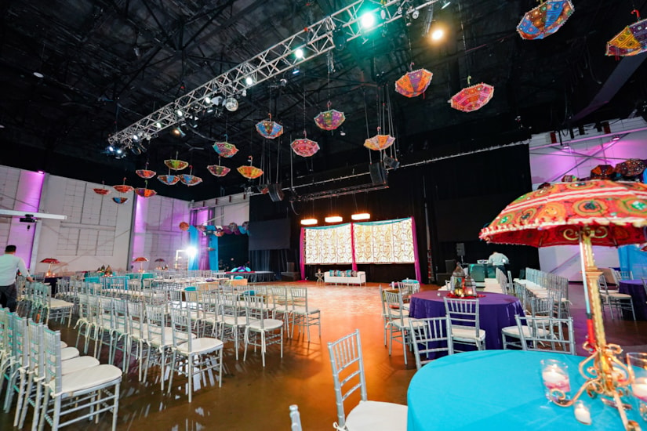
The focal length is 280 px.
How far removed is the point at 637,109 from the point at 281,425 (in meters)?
10.4

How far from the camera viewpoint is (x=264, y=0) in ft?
19.9

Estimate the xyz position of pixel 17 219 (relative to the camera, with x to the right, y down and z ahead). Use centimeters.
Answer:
(-1260, 18, 1135)

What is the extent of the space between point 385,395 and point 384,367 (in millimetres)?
717

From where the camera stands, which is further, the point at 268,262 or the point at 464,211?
the point at 268,262

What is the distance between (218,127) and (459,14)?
940 centimetres

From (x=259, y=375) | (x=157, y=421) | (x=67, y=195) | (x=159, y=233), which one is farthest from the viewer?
(x=159, y=233)

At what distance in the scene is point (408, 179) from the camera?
12102mm

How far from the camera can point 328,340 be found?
14.6 ft

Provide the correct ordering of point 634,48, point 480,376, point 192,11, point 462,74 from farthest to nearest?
1. point 462,74
2. point 192,11
3. point 634,48
4. point 480,376

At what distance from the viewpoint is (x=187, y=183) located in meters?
9.75

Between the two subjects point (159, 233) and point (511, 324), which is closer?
point (511, 324)

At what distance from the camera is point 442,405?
1.20 meters

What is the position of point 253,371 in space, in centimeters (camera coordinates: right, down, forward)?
(-86, 193, 340)

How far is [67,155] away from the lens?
1292cm

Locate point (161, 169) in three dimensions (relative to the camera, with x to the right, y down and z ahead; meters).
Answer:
(-9.08, -2.58, 15.49)

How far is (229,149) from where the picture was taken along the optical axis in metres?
7.87

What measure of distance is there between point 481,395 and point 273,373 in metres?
2.70

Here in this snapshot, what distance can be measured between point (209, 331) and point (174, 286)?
3.30 meters

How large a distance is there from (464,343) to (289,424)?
2434 mm

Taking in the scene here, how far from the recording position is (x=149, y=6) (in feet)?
20.0

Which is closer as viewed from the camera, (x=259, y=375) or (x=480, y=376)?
(x=480, y=376)

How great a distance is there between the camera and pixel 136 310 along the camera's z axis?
3.60 metres
